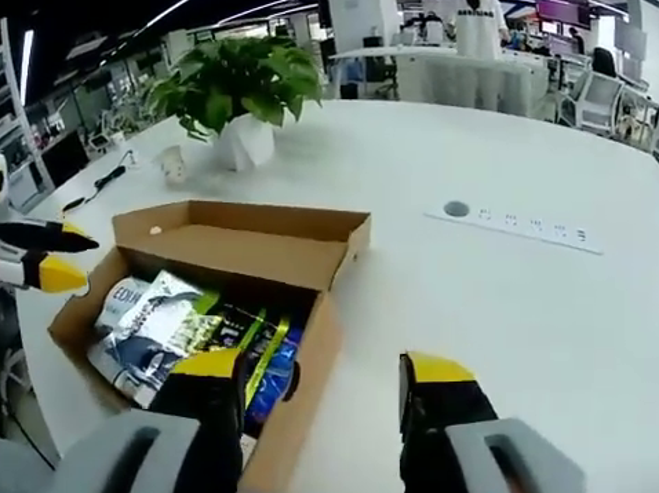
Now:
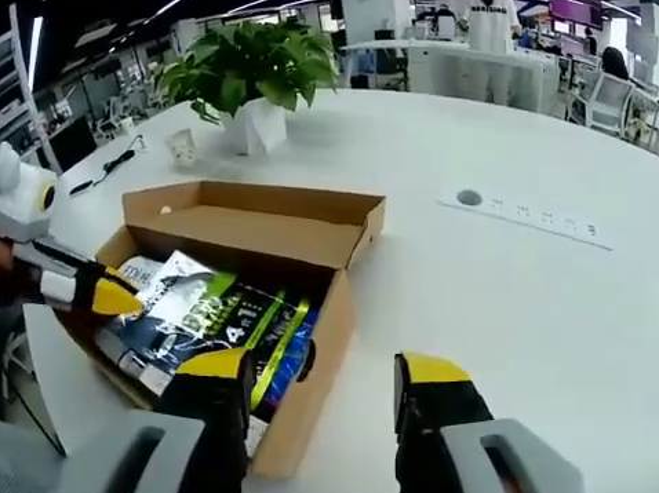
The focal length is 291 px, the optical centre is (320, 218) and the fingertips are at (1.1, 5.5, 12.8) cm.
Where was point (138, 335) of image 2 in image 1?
[128, 354]
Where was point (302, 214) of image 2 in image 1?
[287, 232]
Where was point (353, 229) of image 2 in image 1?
[338, 246]
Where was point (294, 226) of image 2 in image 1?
[279, 245]
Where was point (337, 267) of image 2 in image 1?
[319, 289]
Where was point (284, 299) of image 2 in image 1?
[265, 318]
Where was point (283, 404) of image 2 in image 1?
[270, 421]
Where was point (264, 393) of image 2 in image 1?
[247, 409]
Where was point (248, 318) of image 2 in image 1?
[231, 336]
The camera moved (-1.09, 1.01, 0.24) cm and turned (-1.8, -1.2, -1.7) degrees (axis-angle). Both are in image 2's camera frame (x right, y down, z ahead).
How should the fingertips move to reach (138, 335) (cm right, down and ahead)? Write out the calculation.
In image 1: (128, 354)
Lens distortion: too large to triangulate
Depth by eye ≈ 19.9 cm
Right of the camera ≈ -15.6 cm
Down from the camera ≈ 10.0 cm
From the fingertips = (right, down, depth) - fingertips = (-15.6, 10.0, 19.9) - (1.1, 5.5, 12.8) = (-16.7, 4.5, 7.1) cm
Between the fingers? no
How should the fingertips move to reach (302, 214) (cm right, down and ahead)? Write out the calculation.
In image 1: (287, 232)
Lens distortion: small
With the camera's turn undone = (287, 232) rotated by (1.8, 1.2, 1.7) degrees = (293, 222)
Shift in x = 293 - 302 = -9 px, too small to triangulate
Depth by eye ≈ 38.7 cm
Right of the camera = (x - centre x) × depth / focal length = (302 - 320) × 38.7 / 291 = -2.4 cm
Down from the camera = (y - centre y) × depth / focal length = (214 - 218) × 38.7 / 291 = -0.5 cm
From the fingertips = (right, down, depth) - fingertips = (-2.4, -0.5, 38.7) - (1.1, 5.5, 12.8) = (-3.5, -6.0, 25.9) cm
Between the fingers? no
